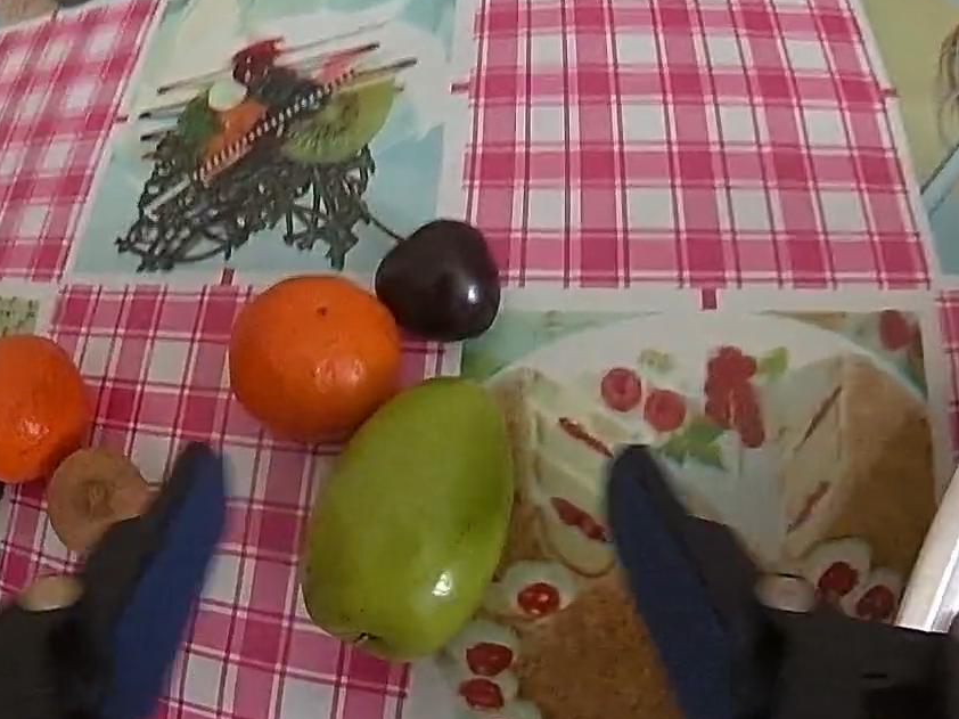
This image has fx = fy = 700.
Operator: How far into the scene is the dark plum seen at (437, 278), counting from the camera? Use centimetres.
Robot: Somewhere near 14.7 centimetres.
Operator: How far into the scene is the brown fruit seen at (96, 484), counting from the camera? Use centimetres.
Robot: Somewhere near 14.1 centimetres.
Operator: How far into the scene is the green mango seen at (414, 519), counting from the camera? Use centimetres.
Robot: Somewhere near 11.4 centimetres.
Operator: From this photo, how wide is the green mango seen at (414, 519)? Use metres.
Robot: roughly 0.035 metres
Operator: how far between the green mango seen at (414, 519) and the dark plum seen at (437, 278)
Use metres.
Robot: Around 0.053 metres, point to point.
